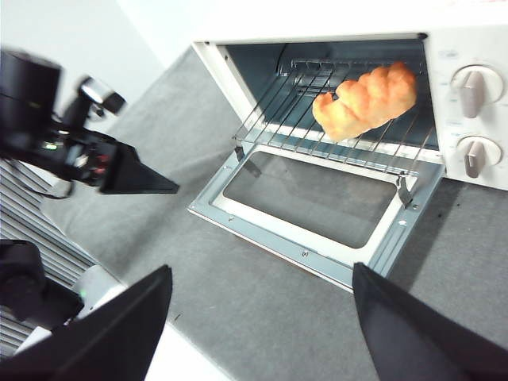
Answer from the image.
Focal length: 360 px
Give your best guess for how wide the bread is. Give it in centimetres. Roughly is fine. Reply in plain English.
5 centimetres wide.
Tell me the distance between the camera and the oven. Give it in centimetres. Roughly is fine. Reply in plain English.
Depth: 46 centimetres.
